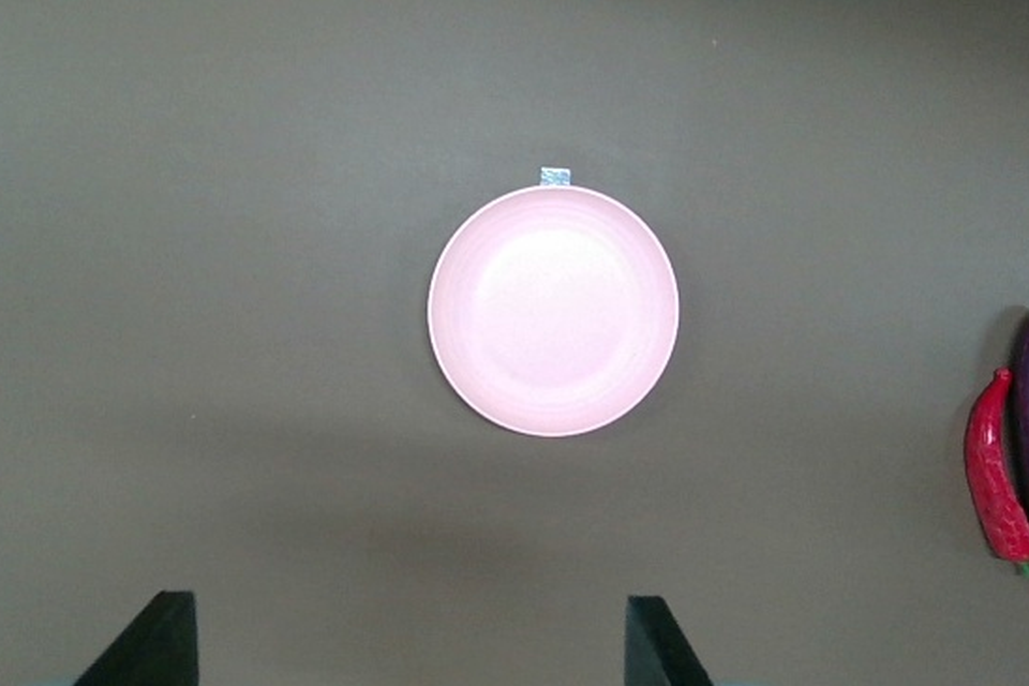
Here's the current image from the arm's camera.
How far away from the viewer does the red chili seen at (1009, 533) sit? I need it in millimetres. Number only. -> 611
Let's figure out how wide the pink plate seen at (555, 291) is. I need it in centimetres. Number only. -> 20.1
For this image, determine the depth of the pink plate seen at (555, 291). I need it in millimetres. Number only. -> 590
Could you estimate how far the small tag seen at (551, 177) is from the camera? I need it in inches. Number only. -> 23.1
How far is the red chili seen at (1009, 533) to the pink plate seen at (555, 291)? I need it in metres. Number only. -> 0.440
